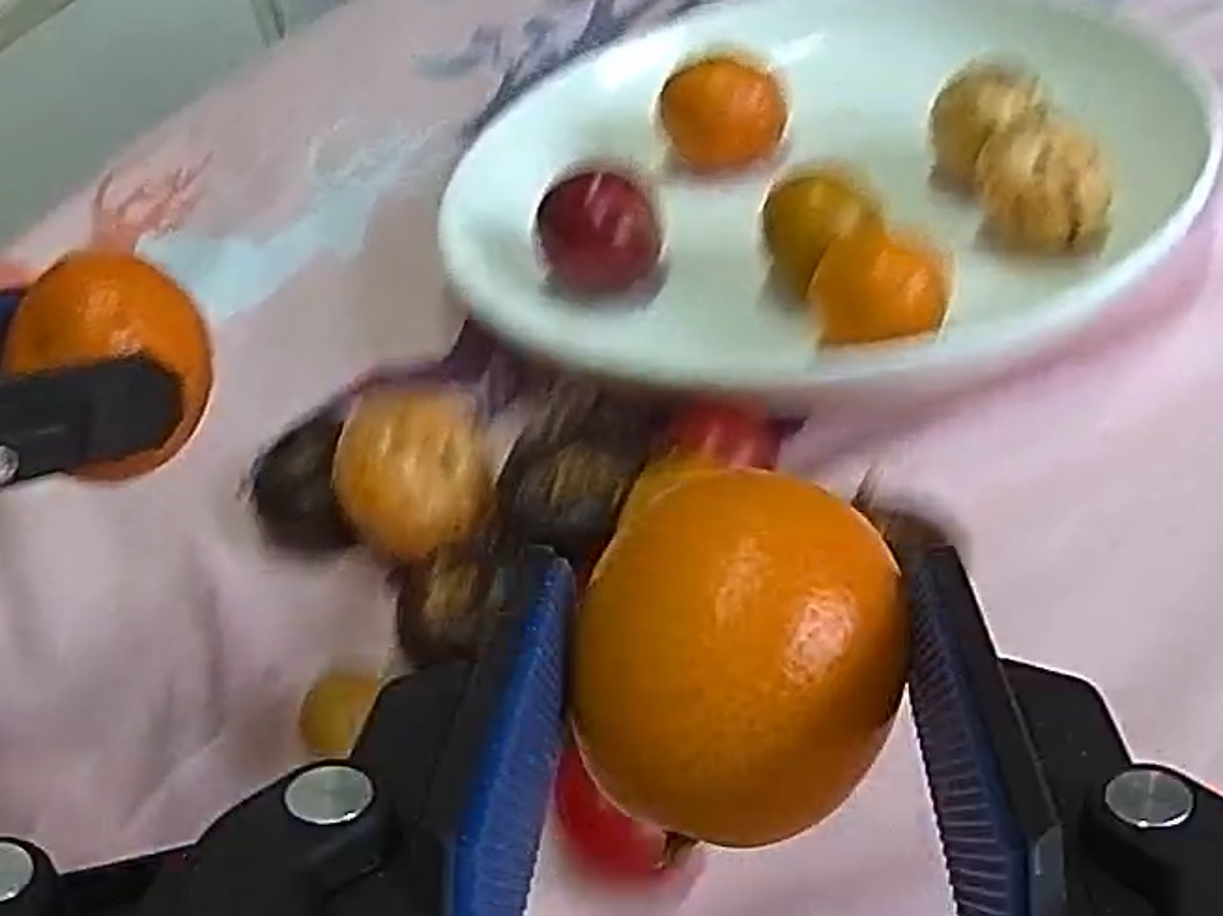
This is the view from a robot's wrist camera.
> If the two were slid sideways, each keeping its distance from the camera, until they overlapped in the picture, which of the orange fruit at (741,614) or the cherry tomato at (711,429) would be partly hidden?
The cherry tomato
> If the plate at (866,57) were pushed to the left in the image, would it end up nearer the photo's centre?
Yes
